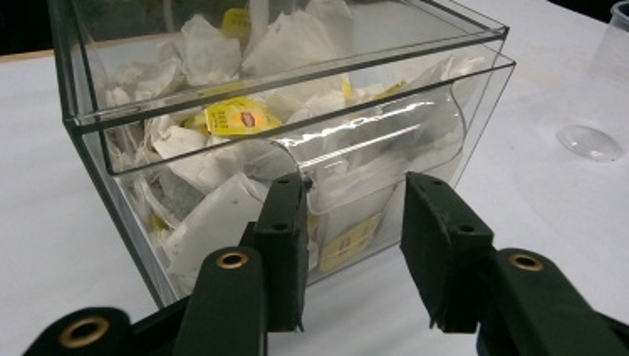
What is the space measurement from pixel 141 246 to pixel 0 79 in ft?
1.036

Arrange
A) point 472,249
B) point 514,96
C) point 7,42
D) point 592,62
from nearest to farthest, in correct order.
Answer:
point 472,249 < point 592,62 < point 514,96 < point 7,42

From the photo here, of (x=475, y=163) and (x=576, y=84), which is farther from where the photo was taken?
(x=576, y=84)

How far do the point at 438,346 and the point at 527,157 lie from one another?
17.2 centimetres

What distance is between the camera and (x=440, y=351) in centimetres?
16.2

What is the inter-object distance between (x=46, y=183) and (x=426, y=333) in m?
0.234

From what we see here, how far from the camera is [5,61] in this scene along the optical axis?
343 mm

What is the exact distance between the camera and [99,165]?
8.0 cm

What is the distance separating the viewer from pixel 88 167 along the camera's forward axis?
0.078 metres

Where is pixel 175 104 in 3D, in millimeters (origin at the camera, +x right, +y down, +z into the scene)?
(-30, -16, 78)

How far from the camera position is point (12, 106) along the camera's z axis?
10.98 inches

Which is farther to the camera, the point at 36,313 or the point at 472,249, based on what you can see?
the point at 36,313

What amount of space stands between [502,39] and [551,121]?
212 mm

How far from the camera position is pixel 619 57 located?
0.233 meters

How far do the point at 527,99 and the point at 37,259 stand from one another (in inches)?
15.00

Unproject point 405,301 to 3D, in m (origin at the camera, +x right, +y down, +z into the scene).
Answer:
(0.045, 0.061, 0.180)

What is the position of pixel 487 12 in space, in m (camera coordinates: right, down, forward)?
(0.237, -0.227, 0.495)

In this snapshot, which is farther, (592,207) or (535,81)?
(535,81)

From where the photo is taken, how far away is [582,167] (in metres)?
0.262

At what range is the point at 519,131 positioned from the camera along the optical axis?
290 millimetres

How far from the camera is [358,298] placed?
7.06 inches

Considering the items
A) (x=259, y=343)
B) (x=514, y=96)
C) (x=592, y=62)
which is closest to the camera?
(x=259, y=343)

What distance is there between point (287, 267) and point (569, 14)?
2.057 ft
